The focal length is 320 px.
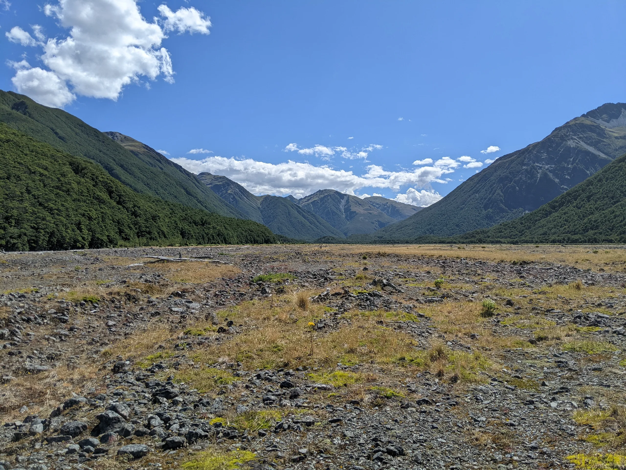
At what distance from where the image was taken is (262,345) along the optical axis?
38.9ft

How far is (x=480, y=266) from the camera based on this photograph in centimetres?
3841

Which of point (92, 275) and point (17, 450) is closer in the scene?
point (17, 450)

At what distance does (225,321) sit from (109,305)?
727 cm

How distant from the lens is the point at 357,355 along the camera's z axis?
11.1 metres

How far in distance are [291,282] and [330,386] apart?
673 inches

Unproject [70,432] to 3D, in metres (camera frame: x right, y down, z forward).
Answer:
(-4.75, 3.86, 6.22)

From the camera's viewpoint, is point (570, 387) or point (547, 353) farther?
point (547, 353)

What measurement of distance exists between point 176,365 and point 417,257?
49126 mm

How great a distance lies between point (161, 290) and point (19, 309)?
27.6ft

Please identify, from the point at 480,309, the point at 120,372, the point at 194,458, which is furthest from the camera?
the point at 480,309

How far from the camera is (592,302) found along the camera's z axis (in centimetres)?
1803

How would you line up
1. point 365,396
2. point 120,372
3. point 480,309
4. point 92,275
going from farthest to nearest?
point 92,275 > point 480,309 > point 120,372 > point 365,396

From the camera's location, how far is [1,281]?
20953 mm

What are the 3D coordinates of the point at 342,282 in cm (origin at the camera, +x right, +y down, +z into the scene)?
(240, 383, 2545)

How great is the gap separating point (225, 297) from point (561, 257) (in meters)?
52.1

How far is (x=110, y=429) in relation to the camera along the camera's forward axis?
6367 millimetres

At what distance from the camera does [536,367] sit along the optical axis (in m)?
10.1

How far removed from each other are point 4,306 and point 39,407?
32.0 feet

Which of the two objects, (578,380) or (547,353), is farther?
(547,353)

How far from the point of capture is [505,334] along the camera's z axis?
13.5 m

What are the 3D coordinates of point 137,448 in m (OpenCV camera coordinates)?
(-3.20, 3.88, 5.79)

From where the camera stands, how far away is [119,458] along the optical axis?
5.56 metres
